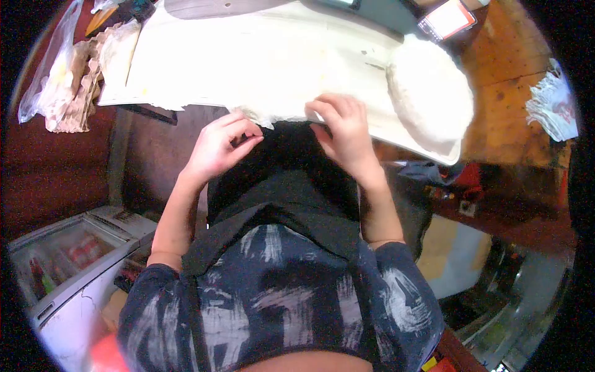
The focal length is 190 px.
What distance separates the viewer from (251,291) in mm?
168

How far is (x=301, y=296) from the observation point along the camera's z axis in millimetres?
174

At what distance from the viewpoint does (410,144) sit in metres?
0.302

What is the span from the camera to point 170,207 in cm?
25.9

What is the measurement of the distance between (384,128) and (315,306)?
0.965 ft

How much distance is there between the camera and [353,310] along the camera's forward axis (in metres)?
0.161

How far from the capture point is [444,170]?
602mm

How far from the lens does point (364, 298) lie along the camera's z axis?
6.56 inches

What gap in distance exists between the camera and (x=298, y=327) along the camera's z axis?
0.142 metres

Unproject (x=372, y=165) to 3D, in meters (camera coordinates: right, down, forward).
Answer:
(0.117, -0.030, 0.266)

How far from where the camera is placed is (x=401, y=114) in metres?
0.288

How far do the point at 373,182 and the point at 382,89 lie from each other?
0.589ft

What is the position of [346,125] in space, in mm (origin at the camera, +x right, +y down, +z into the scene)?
(69, -79, 234)

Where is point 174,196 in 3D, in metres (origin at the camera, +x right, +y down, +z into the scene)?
(-0.187, 0.016, 0.258)
